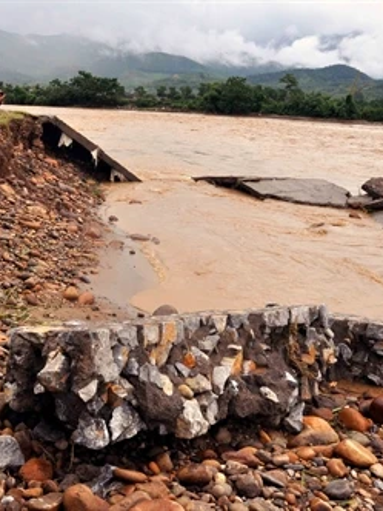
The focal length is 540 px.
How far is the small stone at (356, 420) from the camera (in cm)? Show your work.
Edges: (340, 409), (367, 431)
True size ≈ 26.8 cm
Apparent size = √((367 - 340)² + (431 - 409)²) = 35 px
Depth = focal length × true size / apparent size = 540 × 26.8 / 35 = 413.5 cm
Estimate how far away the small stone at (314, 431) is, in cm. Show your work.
Edges: (289, 440), (339, 437)
True size ≈ 35.7 cm
Apparent size = √((339 - 289)² + (440 - 437)²) = 50 px
Depth = focal length × true size / apparent size = 540 × 35.7 / 50 = 385.6 cm
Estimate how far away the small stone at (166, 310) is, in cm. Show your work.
Edges: (152, 313), (178, 312)
True size ≈ 30.0 cm
Apparent size = √((178 - 152)² + (313 - 312)²) = 26 px
Depth = focal length × true size / apparent size = 540 × 30.0 / 26 = 623.1 cm
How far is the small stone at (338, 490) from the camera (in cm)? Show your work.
Edges: (322, 489), (354, 489)
True size ≈ 19.0 cm
Apparent size = 354 - 322 = 32 px
Depth = focal length × true size / apparent size = 540 × 19.0 / 32 = 320.6 cm
